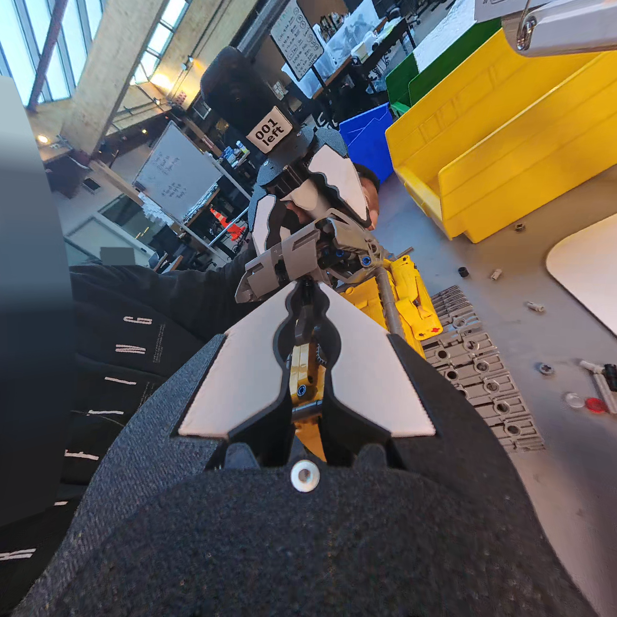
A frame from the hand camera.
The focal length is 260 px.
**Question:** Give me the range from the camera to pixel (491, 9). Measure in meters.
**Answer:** 0.16 metres

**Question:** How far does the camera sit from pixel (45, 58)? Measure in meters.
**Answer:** 3.90 metres

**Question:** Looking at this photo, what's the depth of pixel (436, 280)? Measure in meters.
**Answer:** 0.29 metres

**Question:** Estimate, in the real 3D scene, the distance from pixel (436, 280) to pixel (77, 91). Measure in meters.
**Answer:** 6.50 metres

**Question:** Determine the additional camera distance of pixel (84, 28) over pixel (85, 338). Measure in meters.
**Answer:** 3.88 metres

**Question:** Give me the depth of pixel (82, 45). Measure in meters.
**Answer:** 4.31 metres

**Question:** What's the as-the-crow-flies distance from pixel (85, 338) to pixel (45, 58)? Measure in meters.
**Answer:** 6.38 metres

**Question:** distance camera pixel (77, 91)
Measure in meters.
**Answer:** 4.19 metres

